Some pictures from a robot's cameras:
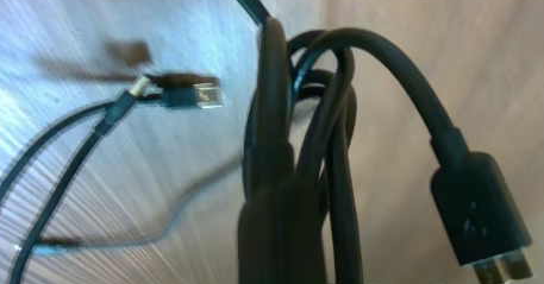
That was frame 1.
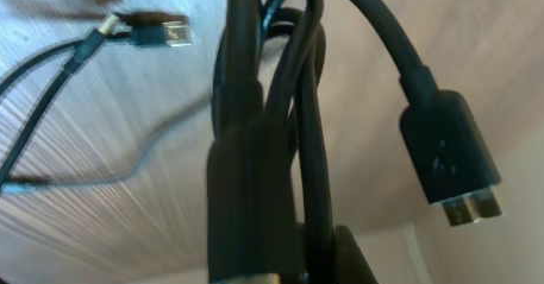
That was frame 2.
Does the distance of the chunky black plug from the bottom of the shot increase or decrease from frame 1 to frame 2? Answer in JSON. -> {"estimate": "increase"}
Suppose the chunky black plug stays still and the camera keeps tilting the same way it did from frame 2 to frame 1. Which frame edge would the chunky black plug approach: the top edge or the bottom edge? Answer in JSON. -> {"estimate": "the bottom edge"}
